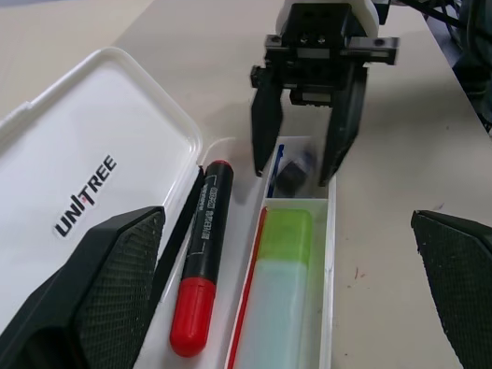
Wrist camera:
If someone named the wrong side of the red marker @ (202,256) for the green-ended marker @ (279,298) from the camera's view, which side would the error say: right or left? left
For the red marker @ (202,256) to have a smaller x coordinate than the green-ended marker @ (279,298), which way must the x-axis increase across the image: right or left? right
